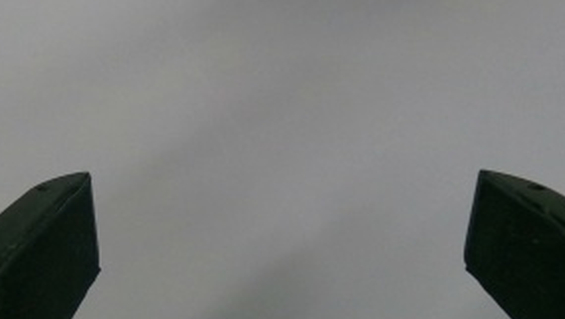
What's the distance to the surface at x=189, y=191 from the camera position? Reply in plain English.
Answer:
172 millimeters.
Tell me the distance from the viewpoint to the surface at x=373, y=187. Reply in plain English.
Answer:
That's 170 millimeters.
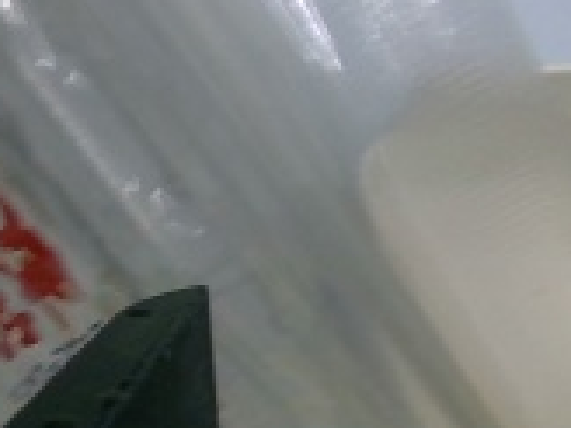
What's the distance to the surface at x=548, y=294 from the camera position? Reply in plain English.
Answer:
337 millimeters.
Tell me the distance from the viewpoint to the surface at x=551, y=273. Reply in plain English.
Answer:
That's 341 millimeters.
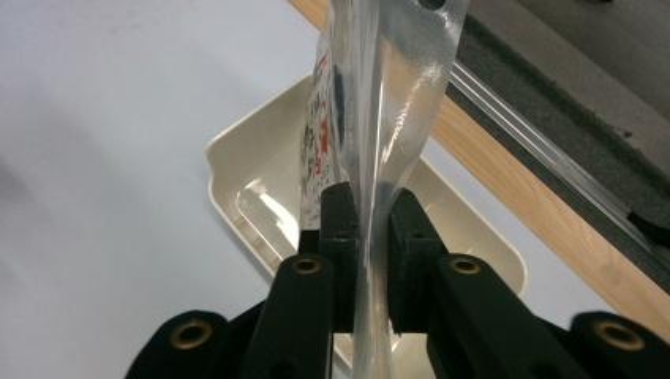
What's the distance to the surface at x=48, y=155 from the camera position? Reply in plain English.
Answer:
324 millimeters.
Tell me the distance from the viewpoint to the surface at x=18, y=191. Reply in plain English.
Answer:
That's 310 millimeters.
